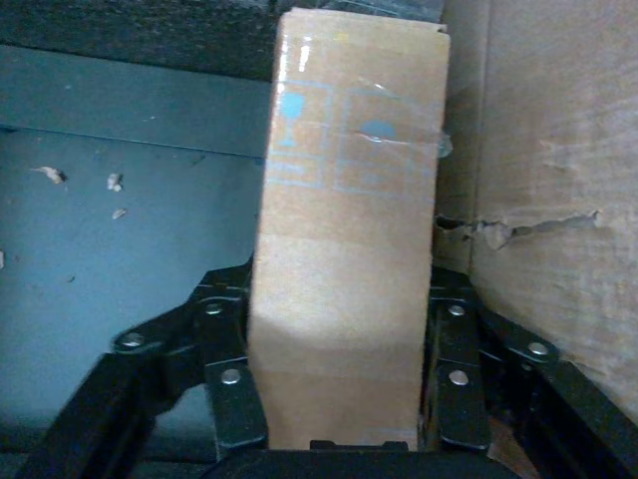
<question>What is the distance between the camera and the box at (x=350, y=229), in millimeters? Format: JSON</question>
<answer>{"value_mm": 117}</answer>
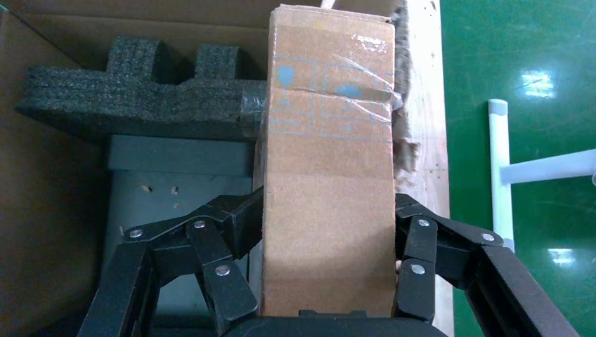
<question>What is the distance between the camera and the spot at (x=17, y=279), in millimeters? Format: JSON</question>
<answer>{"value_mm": 294}</answer>
